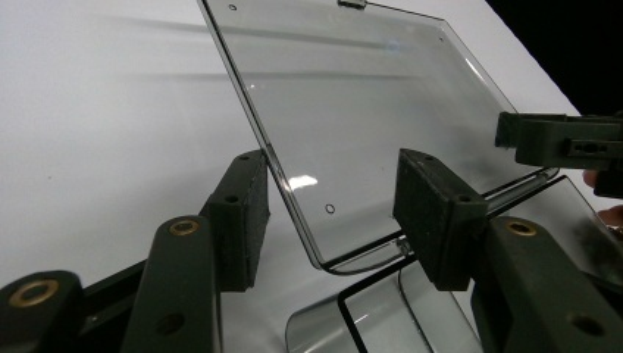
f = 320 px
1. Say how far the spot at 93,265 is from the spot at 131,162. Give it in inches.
approximately 1.5 in
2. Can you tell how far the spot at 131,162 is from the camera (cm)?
approximately 11.7 cm
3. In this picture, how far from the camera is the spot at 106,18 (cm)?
approximately 14.3 cm
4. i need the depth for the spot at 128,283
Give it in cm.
approximately 6.4 cm
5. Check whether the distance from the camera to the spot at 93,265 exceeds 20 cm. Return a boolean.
false
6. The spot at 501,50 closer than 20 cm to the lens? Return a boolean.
false
